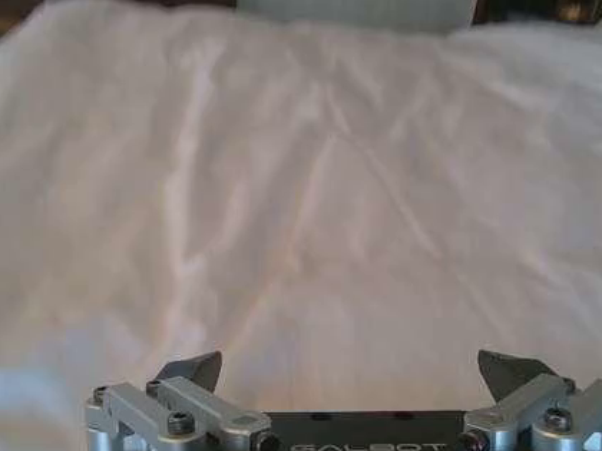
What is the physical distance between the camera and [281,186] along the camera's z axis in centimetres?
54.0

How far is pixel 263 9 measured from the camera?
3312 millimetres

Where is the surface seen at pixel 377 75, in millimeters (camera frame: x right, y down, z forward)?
(136, -265, 1000)

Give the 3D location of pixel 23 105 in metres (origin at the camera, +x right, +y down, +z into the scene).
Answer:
(-0.301, -0.131, 0.626)

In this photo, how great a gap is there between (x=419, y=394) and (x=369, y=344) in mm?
44

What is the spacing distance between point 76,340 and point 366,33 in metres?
1.261

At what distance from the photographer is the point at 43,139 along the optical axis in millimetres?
567

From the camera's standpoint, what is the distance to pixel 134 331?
0.343 m

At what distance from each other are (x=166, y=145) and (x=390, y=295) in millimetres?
319

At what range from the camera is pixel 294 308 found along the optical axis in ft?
1.203

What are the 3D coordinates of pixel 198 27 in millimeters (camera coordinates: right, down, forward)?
(-210, -407, 1178)

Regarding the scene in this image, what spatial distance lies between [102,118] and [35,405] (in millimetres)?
425

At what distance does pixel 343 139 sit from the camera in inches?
26.08

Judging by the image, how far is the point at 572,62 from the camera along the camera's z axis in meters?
1.213

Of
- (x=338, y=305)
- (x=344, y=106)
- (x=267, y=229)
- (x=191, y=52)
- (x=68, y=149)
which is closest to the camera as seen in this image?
(x=338, y=305)

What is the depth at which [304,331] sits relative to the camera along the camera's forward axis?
13.73 inches

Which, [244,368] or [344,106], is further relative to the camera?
[344,106]

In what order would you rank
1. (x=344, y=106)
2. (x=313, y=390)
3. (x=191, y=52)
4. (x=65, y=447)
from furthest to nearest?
(x=191, y=52) > (x=344, y=106) > (x=313, y=390) > (x=65, y=447)

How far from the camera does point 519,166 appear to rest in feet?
2.161

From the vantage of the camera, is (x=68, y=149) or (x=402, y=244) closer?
(x=402, y=244)

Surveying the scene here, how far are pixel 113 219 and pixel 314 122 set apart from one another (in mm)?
325

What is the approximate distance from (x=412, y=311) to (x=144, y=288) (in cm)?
18.0

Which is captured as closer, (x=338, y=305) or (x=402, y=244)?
(x=338, y=305)
